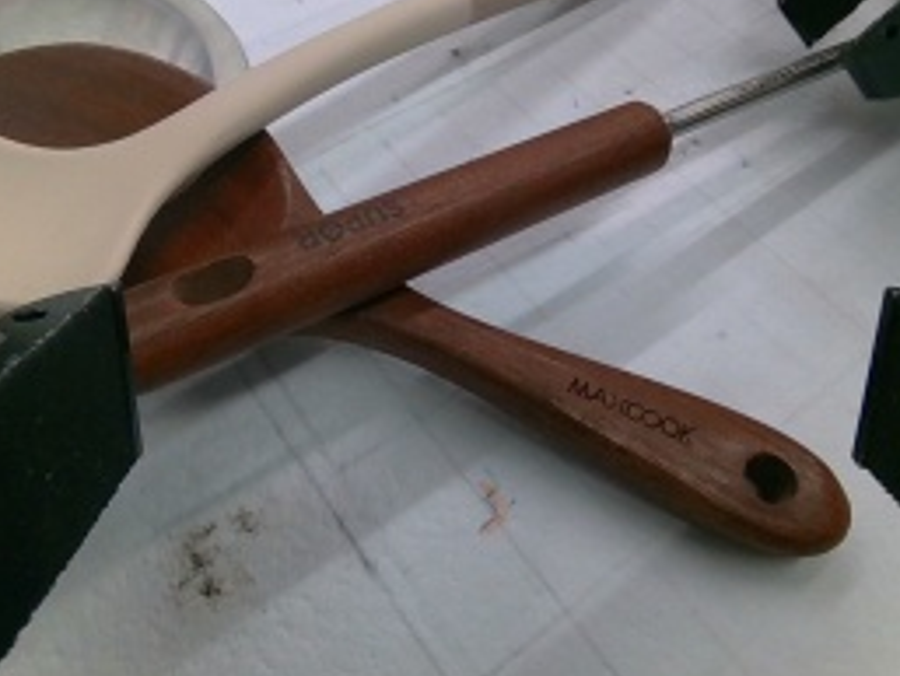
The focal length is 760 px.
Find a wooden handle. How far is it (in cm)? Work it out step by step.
Position in the image: (246, 299)
Opposite edges: (381, 196), (411, 275)
Span in the image = √((411 - 381)² + (275 - 196)²) = 85 px
True span ≈ 1.8 cm
Distance from the camera = focal length · true span / span in the image = 760 · 1.8 / 85 = 16.1 cm
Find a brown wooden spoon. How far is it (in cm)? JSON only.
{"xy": [68, 96], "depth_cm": 17.8}
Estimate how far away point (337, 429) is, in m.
0.16
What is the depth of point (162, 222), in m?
0.17
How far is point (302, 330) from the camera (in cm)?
15.9
